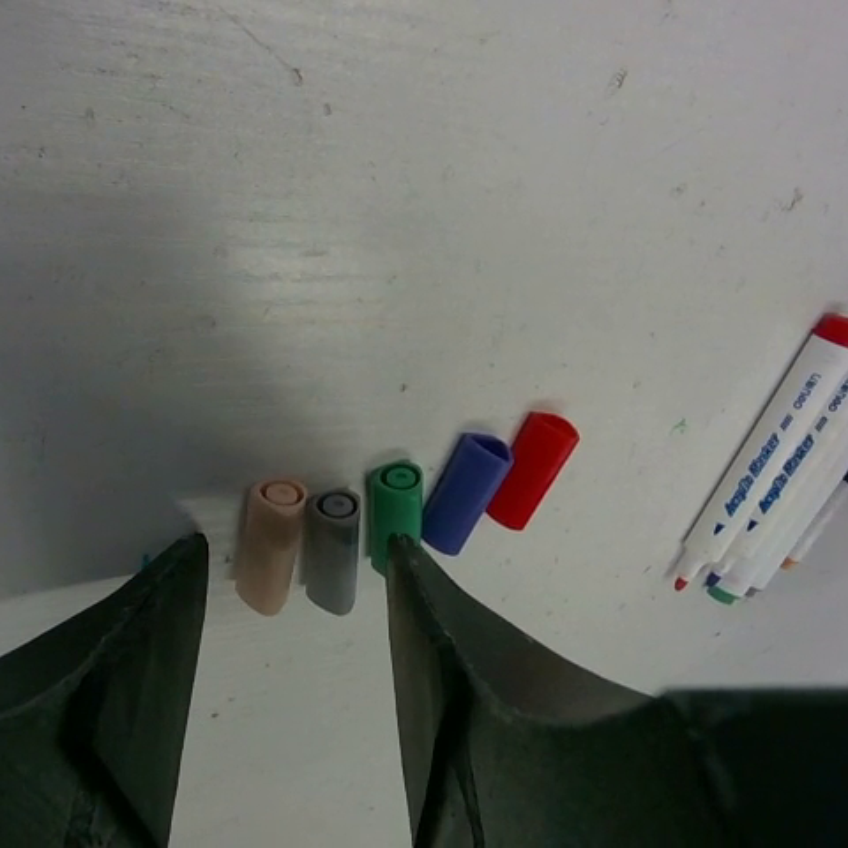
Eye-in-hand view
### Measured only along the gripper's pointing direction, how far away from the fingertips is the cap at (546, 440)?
3.0 cm

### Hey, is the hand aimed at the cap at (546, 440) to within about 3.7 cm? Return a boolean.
false

